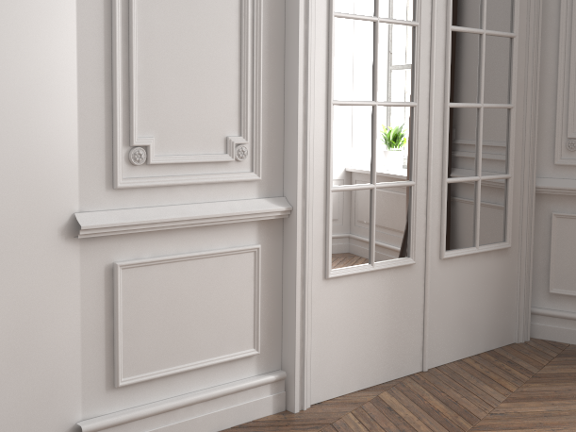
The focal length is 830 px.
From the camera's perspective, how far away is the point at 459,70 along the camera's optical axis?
12.0ft

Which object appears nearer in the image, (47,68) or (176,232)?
(47,68)

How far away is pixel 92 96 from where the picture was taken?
102 inches

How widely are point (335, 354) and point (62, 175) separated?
1.35 meters

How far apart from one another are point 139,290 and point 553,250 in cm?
228

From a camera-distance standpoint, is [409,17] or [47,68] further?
[409,17]

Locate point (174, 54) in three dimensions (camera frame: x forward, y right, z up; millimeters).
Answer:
(2761, -375, 537)

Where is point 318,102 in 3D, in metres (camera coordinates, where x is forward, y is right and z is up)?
(3.12, 0.11, 0.43)

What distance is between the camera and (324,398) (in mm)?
3309

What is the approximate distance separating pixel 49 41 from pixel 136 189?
21.5 inches

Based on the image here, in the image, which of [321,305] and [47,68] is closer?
[47,68]

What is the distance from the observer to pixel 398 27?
3372 millimetres

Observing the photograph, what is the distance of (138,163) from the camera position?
8.87ft

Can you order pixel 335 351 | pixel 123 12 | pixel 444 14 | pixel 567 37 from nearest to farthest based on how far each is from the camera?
pixel 123 12
pixel 335 351
pixel 444 14
pixel 567 37

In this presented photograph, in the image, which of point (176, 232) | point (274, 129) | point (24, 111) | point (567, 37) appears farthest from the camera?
point (567, 37)

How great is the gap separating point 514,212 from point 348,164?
1167mm

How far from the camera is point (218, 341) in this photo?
2.99 m

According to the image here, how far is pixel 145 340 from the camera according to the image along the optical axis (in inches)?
110

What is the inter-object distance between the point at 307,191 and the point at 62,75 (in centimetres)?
101

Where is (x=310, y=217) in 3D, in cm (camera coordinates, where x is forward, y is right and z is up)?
(314, 9, 0)

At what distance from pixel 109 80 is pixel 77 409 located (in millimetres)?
1039

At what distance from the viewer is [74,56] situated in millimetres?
2528

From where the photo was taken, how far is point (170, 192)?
9.21ft
